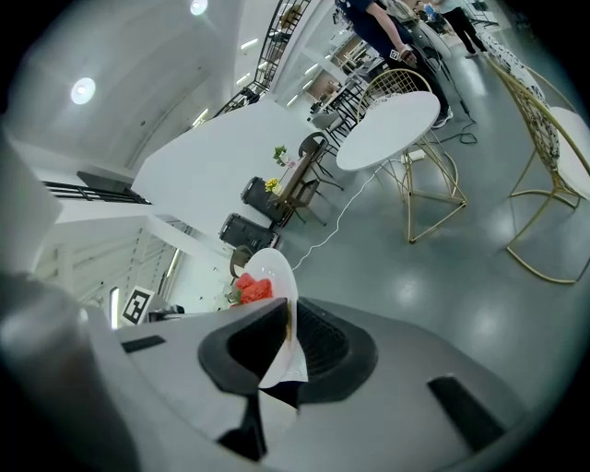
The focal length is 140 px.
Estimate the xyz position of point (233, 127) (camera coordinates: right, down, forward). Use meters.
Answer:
(-1.442, -2.503, 2.668)

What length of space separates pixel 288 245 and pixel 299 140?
273.8cm

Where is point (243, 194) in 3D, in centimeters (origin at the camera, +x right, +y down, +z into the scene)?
(-97.4, -75.6, 251.0)

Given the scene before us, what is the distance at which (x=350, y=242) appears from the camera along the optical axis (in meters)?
1.201

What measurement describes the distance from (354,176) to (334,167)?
2.465 feet

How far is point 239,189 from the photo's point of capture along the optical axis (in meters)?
2.925

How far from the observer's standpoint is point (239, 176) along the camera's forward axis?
288.4 centimetres

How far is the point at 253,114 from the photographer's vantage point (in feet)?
9.018

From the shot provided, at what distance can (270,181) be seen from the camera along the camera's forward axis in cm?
148.7

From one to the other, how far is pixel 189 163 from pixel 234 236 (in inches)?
79.86

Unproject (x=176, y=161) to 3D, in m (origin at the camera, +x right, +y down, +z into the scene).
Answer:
(-2.674, -1.651, 2.404)

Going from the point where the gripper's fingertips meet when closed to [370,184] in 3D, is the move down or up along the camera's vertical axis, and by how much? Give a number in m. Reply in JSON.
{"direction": "up", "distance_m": 0.570}

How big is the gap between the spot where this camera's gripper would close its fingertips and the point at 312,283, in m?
1.351

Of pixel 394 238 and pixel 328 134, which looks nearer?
pixel 394 238

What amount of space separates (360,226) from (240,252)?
1.900 metres

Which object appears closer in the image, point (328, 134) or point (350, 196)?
point (350, 196)

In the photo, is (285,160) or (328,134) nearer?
(285,160)

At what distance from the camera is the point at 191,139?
242.4 centimetres

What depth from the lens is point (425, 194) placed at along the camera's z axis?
0.762 m

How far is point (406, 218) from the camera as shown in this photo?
83.9 centimetres

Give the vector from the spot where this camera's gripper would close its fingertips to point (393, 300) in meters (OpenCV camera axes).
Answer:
(0.574, 0.325, 0.582)

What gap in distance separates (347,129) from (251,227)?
2.778 metres

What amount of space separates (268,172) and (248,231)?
148.2cm

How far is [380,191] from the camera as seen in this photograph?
1156 mm

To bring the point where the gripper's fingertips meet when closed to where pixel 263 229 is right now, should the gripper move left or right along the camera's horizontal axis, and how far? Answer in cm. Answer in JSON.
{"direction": "left", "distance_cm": 64.1}

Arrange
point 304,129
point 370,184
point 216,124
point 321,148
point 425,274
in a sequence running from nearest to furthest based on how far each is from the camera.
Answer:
point 425,274, point 370,184, point 321,148, point 216,124, point 304,129

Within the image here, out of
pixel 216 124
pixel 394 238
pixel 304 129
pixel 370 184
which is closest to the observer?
pixel 394 238
